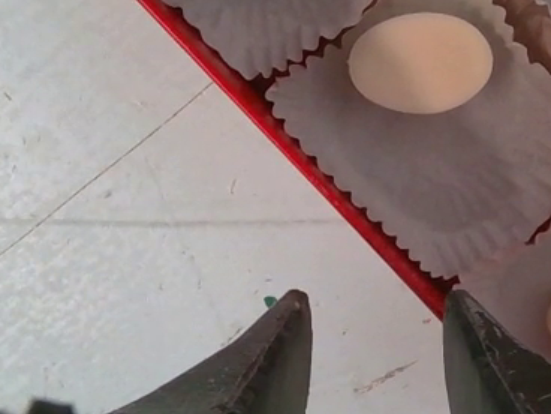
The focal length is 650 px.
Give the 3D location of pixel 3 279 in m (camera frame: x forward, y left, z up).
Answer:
(0.220, 0.085, -0.023)

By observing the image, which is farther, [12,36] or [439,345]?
[439,345]

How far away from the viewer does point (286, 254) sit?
0.701 feet

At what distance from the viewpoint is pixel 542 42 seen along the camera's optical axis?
6.81 inches

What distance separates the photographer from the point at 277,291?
0.217m

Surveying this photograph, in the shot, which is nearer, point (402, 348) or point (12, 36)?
point (12, 36)

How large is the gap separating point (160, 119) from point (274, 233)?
4.9 cm

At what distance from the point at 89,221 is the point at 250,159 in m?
0.054

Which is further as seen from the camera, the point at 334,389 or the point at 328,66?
the point at 334,389

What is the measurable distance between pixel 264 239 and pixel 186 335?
0.043 m

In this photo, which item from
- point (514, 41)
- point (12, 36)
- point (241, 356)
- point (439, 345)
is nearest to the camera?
point (241, 356)

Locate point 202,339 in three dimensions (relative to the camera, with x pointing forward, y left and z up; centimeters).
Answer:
(22.3, 2.4, -4.5)

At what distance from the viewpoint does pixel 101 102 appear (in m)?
0.203

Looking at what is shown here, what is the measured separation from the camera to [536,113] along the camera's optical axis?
17.7 cm

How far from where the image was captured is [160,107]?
203 mm

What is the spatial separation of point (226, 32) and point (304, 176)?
4.4cm

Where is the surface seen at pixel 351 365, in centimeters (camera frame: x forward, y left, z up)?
(22.3, -2.7, -5.5)

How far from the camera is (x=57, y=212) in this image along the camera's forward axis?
21.3 centimetres

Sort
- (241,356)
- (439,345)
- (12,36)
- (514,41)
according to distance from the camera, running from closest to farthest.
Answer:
1. (241,356)
2. (514,41)
3. (12,36)
4. (439,345)

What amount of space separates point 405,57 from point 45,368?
6.11 inches

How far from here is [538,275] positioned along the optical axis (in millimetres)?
191

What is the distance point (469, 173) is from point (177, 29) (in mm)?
90

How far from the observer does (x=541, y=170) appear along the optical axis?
7.16 inches
